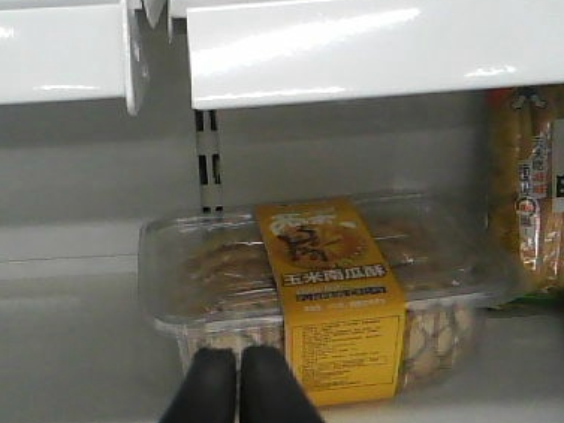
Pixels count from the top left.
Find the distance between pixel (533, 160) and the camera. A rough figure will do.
Its depth is about 22 inches.
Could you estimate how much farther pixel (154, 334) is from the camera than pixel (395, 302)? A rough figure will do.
Roughly 5 inches.
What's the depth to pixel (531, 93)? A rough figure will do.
Close to 22 inches.
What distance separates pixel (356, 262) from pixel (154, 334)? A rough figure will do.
Approximately 7 inches.
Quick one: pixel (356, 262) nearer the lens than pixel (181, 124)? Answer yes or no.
yes
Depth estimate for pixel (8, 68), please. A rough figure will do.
Its depth is about 9 inches.
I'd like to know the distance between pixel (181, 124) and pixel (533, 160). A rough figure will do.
It's about 11 inches.
